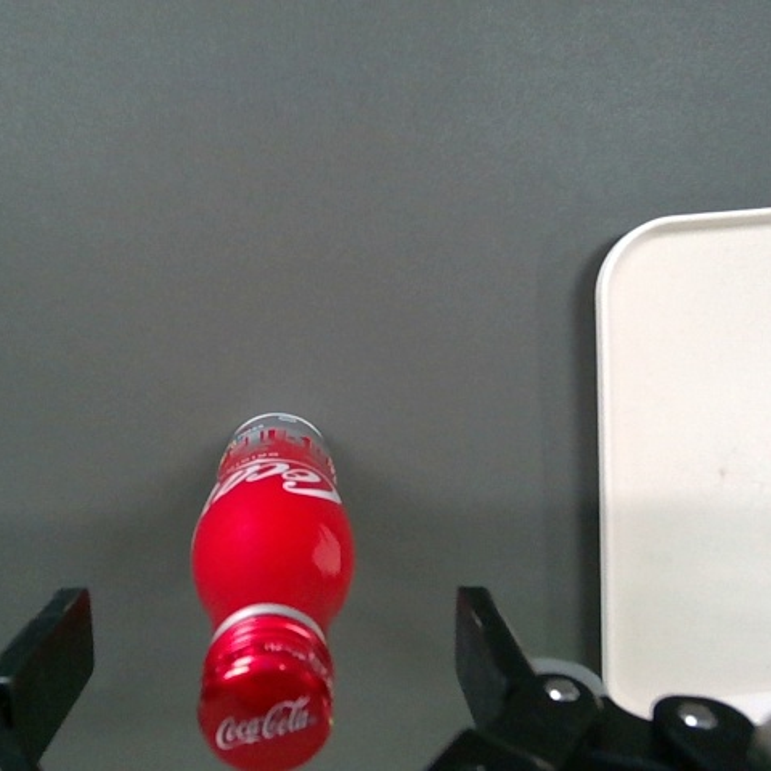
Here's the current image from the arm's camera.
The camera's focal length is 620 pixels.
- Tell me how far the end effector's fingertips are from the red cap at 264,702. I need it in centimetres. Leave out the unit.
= 3.6
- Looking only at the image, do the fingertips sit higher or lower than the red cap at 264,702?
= higher
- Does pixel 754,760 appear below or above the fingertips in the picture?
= below
